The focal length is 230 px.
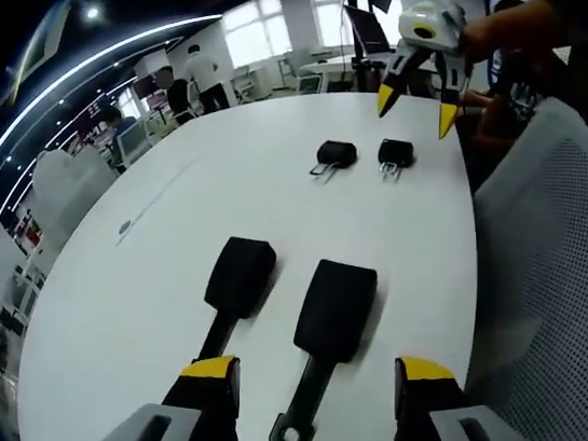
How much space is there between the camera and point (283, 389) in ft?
0.47

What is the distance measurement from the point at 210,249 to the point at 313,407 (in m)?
0.21

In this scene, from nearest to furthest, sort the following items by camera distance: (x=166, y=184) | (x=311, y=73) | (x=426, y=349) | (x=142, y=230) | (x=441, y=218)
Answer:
(x=426, y=349) → (x=441, y=218) → (x=142, y=230) → (x=166, y=184) → (x=311, y=73)

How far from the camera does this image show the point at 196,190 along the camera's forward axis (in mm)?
392

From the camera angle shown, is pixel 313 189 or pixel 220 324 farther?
pixel 313 189

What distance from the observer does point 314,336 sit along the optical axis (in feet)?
0.48

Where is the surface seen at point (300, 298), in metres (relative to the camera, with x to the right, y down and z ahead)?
(0.005, 0.070, 0.199)

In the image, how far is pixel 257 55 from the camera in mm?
3464

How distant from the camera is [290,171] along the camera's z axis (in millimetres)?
349

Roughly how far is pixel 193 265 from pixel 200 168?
0.893ft

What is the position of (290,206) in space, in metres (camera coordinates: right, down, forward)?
(-0.004, -0.018, 0.291)

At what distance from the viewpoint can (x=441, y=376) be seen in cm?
6.2

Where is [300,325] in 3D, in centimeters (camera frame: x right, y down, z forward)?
(0.4, 7.7, 15.7)

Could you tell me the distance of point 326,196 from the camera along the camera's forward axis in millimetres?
288

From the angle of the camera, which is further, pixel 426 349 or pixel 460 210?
pixel 460 210

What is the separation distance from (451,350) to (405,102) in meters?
0.59

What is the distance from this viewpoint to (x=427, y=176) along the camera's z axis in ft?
0.90

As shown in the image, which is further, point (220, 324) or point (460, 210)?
point (460, 210)

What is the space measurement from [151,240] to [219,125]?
1.596 feet

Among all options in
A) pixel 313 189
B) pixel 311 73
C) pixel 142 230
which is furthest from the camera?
pixel 311 73

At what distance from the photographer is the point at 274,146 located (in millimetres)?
434

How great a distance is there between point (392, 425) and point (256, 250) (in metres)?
0.19

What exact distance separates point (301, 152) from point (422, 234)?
251 millimetres
